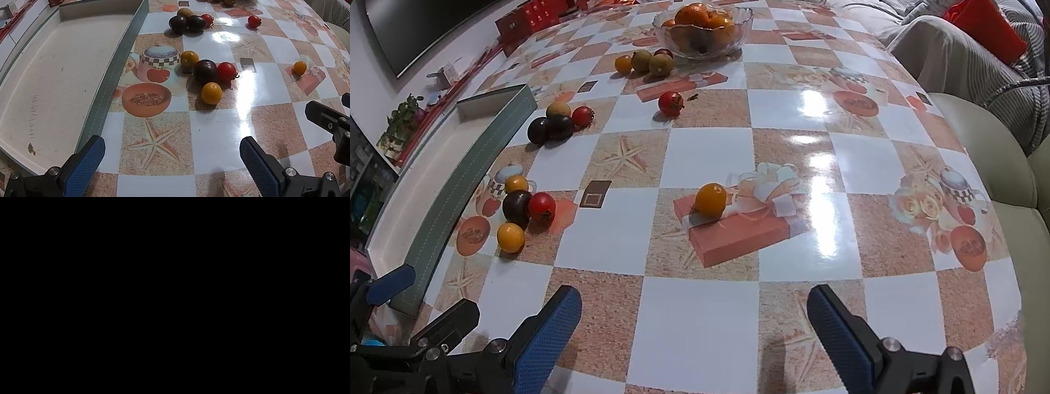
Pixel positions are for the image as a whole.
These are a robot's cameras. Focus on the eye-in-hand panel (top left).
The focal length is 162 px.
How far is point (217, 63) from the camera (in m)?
0.194
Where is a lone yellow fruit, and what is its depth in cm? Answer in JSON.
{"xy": [300, 67], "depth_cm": 17.4}
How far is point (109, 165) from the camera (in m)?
0.129
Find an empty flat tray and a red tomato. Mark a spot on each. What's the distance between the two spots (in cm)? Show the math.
Empty flat tray: at (47, 79), depth ~ 18.1 cm
Red tomato: at (226, 71), depth ~ 16.7 cm
Offset in the image plane ~ 23.8 cm
Depth offset = 18.1 - 16.7 = 1.4 cm
Total distance = sqrt(offset in the image plane**2 + depth offset**2) = sqrt(23.8**2 + 1.4**2) = 23.8 cm
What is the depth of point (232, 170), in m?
0.125
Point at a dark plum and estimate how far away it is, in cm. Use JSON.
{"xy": [205, 71], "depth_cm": 16.4}
